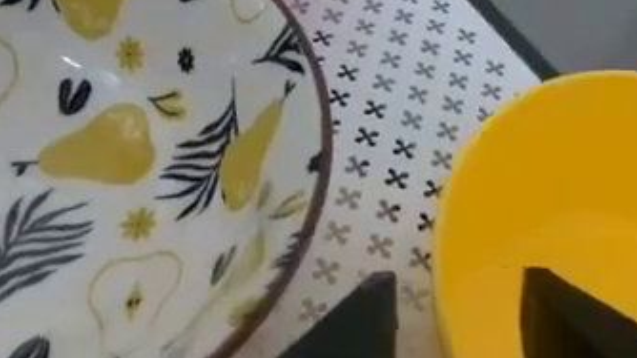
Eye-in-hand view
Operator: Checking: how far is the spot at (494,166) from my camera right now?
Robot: 12.8 cm
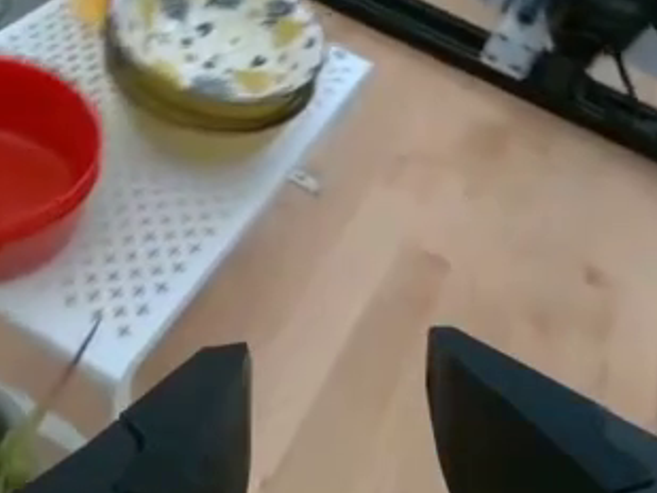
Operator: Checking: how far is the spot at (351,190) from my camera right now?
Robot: 62.5 cm
